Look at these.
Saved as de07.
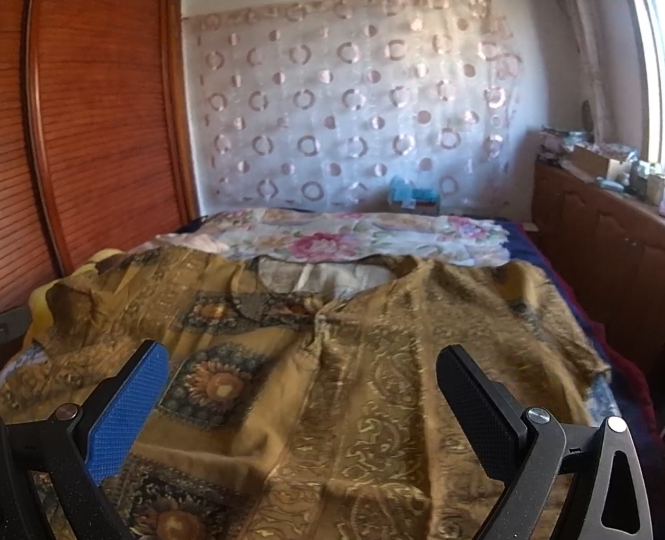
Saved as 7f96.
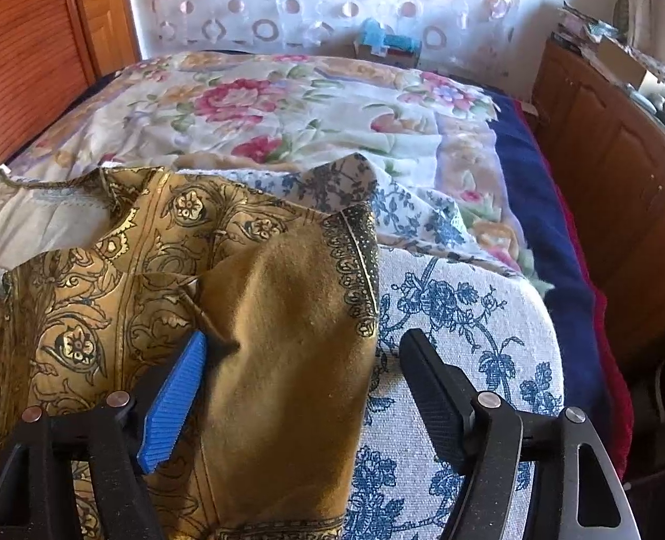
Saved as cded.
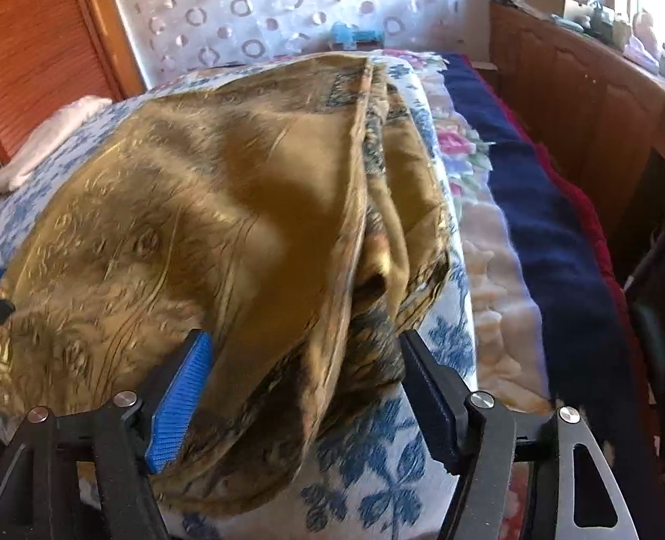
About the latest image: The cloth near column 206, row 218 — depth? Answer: 141 mm
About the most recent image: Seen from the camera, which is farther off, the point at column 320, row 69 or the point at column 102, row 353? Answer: the point at column 320, row 69
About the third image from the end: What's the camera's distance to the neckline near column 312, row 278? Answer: 442 mm
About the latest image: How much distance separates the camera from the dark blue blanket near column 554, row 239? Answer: 464 mm
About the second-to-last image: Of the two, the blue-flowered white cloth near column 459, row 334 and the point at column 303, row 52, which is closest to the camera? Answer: the blue-flowered white cloth near column 459, row 334
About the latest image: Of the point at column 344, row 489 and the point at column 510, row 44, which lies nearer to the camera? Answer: the point at column 344, row 489
